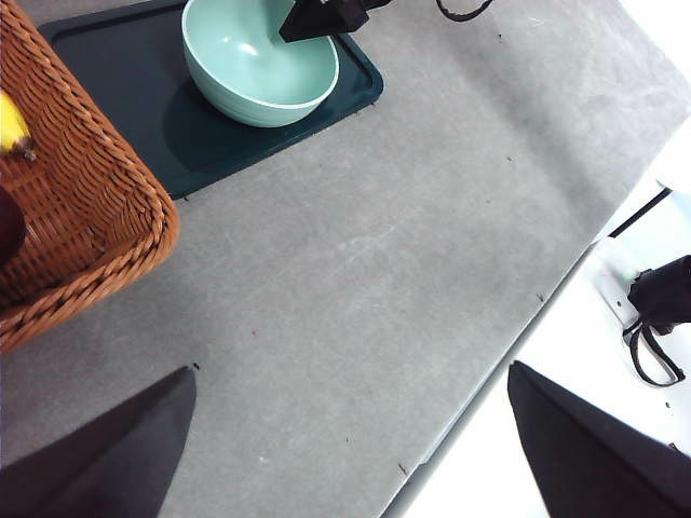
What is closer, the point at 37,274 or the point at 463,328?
the point at 37,274

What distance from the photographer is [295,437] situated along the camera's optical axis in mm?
323

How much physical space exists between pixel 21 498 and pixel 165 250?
21.6cm

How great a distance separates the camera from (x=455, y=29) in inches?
23.19

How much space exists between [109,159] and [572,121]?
0.542m

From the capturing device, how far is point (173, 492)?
284 millimetres

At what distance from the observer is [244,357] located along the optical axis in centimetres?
33.0

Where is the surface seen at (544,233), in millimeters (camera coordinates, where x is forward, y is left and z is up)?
(507, -197, 27)

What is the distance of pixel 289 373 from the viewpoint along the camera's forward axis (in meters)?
0.339

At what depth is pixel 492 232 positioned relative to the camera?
47.6cm

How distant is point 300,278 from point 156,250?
4.79 inches

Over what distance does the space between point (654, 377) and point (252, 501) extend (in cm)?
40.5

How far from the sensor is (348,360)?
36.0 cm

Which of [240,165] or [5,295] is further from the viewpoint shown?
[240,165]

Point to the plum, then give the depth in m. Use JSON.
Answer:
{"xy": [7, 223], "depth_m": 0.251}

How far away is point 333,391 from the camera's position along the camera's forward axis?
1.136ft

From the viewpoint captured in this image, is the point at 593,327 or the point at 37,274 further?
the point at 593,327

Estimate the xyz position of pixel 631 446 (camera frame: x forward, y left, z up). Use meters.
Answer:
(0.081, -0.046, -0.031)
